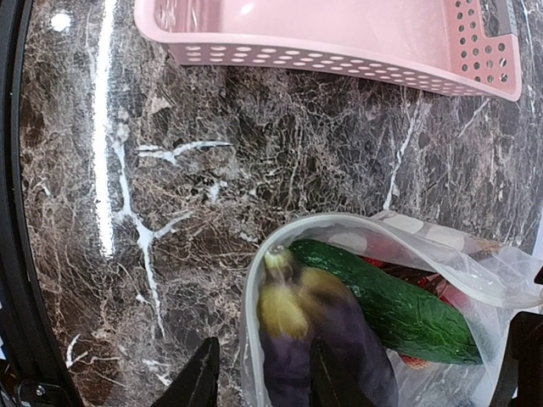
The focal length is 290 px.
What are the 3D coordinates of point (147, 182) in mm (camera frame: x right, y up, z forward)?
(-89, 16, 210)

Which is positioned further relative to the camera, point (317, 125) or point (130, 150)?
point (317, 125)

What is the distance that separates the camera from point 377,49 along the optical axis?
0.723ft

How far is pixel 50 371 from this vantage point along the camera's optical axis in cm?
22.7

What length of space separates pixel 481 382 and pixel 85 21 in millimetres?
865

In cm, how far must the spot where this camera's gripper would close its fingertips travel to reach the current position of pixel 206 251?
14.7

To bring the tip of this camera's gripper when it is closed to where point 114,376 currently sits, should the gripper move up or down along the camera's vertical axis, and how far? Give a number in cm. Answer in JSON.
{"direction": "down", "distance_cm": 12.8}

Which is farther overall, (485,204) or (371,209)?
(485,204)

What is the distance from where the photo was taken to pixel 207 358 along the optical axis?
77 mm

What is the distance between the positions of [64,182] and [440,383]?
595 millimetres

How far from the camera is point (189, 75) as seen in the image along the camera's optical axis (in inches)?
7.83

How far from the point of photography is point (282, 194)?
0.23 m

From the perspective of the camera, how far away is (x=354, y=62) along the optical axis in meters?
0.17

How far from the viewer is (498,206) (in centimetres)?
30.2

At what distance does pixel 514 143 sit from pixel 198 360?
43.9cm

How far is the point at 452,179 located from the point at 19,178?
421 millimetres

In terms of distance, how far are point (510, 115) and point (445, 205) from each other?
17.6 cm

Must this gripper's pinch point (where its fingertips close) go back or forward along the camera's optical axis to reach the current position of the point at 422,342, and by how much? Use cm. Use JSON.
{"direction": "forward", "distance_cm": 3.6}

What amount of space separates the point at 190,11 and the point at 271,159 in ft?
0.44

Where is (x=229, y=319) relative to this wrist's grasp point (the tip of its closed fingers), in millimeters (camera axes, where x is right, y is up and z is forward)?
(-31, -53, 156)

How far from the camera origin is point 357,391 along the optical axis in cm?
6.2

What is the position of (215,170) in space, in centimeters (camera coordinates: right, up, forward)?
(-3.7, 2.6, 21.9)

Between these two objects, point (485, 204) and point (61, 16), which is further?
point (485, 204)

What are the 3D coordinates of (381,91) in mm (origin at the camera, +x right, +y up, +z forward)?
(105, 100, 233)

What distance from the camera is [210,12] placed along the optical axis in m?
0.19
